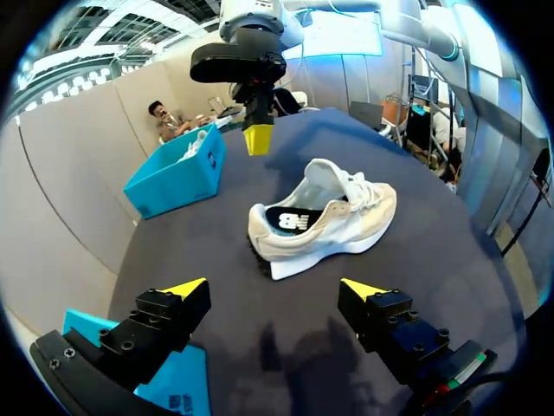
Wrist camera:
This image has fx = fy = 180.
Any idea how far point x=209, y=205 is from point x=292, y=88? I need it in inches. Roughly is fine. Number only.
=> 82
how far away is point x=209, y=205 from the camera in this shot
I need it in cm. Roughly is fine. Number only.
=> 49
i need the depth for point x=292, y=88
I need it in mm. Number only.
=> 1881
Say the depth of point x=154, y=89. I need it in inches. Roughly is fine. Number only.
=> 66
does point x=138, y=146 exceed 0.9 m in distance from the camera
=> yes
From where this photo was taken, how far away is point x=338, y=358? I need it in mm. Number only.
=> 178
